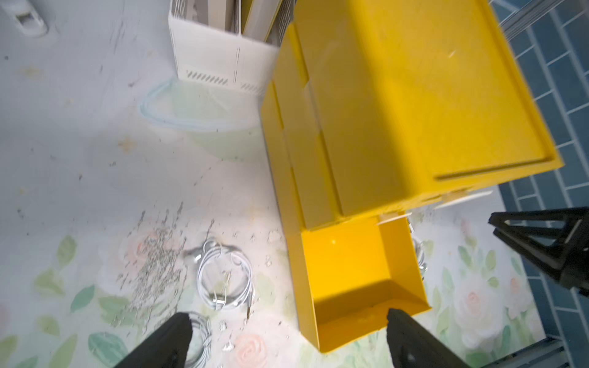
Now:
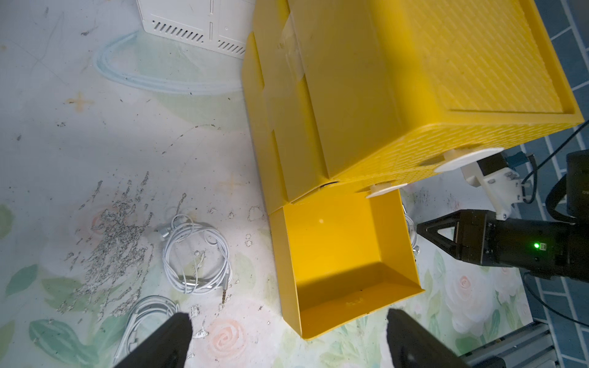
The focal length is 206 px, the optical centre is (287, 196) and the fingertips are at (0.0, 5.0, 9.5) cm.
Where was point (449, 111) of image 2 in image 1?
[439, 180]
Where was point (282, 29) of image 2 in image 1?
[301, 89]
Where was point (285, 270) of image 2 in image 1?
[302, 287]
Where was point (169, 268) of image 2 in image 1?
[201, 287]
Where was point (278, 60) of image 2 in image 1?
[297, 112]
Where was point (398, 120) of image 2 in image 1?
[400, 189]
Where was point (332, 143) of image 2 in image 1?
[346, 192]
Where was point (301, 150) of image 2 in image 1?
[319, 190]
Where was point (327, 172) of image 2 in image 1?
[342, 212]
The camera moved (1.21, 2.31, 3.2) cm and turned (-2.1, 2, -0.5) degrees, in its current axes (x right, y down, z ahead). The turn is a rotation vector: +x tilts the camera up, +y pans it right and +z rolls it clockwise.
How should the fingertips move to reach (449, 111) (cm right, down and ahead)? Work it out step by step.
Same point in image 1: (439, 180)
Lens distortion: small
With the camera's turn undone = (439, 180) rotated by (2.1, -2, 0.5) degrees = (429, 174)
Parallax in y = 174 − 111 = 63 px
Pixels from centre = 174 − 196 = -22 px
Depth = (focal length × move down − pixels from centre × move ahead) ÷ parallax = (206 × 2.31 − (-22) × 3.2) ÷ 63 = (475.86 − (-70.4)) ÷ 63 = 546.26 ÷ 63 = 8.7 cm
Right of the camera ≈ 6.8 cm
Down from the camera ≈ -3.4 cm
From the fingertips = (right, down, depth) − fingertips = (6.8, -3.4, 8.7) − (0.0, 5.0, 9.5) = (6.8, -8.4, -0.8) cm
Would closing now pinch that exact spot? no
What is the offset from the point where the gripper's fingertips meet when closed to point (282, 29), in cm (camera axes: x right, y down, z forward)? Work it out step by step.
Same point in image 1: (301, 89)
Lens distortion: small
With the camera's turn undone = (301, 89) rotated by (2.1, -2, 0.5) degrees = (295, 80)
Parallax in y = 80 − 29 = 51 px
Pixels from centre = 80 − 196 = -116 px
Depth = (focal length × move down − pixels from centre × move ahead) ÷ parallax = (206 × 2.31 − (-116) × 3.2) ÷ 51 = (475.86 − (-371.2)) ÷ 51 = 847.06 ÷ 51 = 16.6 cm
Right of the camera ≈ -0.5 cm
Down from the camera ≈ -12.7 cm
From the fingertips = (right, down, depth) − fingertips = (-0.5, -12.7, 16.6) − (0.0, 5.0, 9.5) = (-0.5, -17.7, 7.1) cm
Would closing now pinch that exact spot? no
